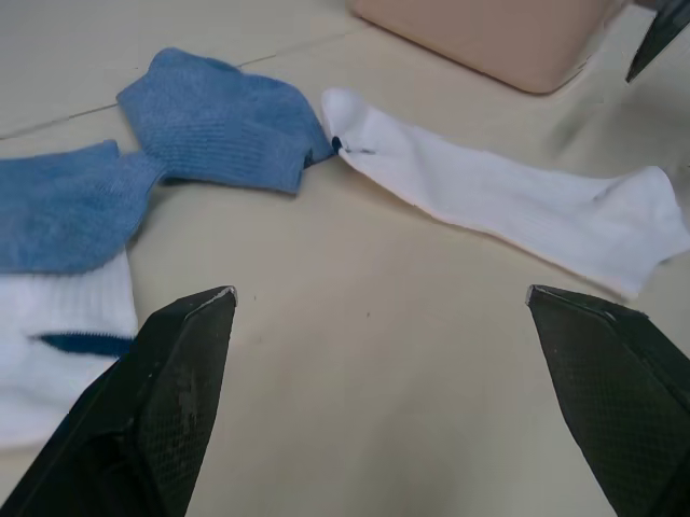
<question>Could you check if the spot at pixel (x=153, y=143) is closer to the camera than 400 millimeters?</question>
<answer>Yes</answer>
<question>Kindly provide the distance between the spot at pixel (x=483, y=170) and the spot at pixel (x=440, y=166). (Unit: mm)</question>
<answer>29 millimeters</answer>
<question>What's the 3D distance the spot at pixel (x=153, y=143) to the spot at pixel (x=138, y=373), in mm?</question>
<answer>187 millimeters</answer>
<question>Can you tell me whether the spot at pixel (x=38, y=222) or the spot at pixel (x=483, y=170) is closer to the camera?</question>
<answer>The spot at pixel (x=38, y=222)</answer>
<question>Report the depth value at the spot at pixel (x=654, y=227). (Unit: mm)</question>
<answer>255 millimeters</answer>
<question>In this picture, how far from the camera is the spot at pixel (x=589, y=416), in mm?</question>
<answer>77 millimeters</answer>
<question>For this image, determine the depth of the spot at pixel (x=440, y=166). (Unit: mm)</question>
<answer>265 millimeters</answer>
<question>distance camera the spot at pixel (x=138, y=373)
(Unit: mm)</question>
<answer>62 millimeters</answer>
